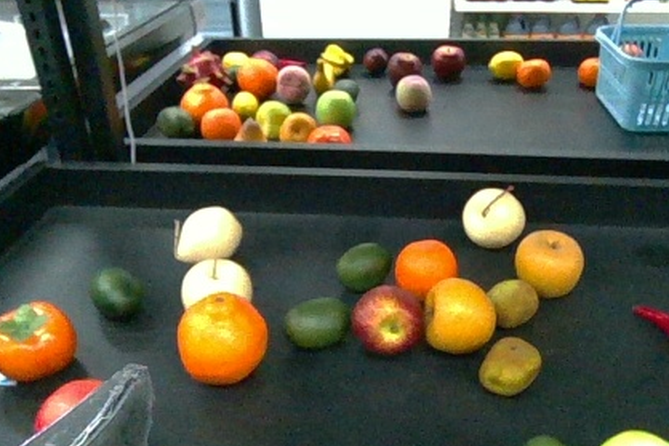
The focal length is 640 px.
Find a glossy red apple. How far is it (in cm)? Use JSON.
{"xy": [388, 315], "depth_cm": 73.1}
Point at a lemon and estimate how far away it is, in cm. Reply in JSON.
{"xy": [504, 64], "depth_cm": 188.7}
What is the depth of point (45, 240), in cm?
98.1
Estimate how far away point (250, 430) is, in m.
0.655
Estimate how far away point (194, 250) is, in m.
0.902
